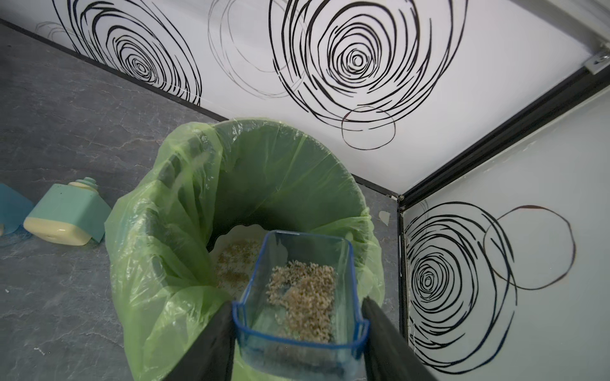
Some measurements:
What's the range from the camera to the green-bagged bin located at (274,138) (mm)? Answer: 247 mm.
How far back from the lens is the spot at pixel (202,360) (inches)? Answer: 2.4 in.
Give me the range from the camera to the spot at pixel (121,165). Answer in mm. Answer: 410 mm.
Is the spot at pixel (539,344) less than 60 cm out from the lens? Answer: Yes.
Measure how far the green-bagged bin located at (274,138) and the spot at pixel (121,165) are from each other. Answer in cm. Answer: 35.4 cm.
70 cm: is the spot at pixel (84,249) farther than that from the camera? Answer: No.
